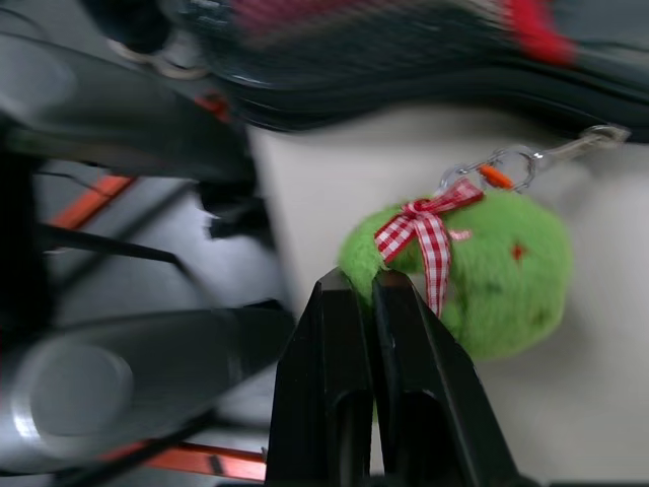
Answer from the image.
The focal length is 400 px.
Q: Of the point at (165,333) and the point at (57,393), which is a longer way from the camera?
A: the point at (165,333)
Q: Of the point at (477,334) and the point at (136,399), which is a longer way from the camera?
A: the point at (136,399)
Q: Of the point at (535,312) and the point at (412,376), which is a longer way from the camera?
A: the point at (535,312)
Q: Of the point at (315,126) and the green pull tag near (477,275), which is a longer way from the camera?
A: the point at (315,126)
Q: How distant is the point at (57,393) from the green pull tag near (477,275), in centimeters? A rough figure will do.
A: approximately 25 cm
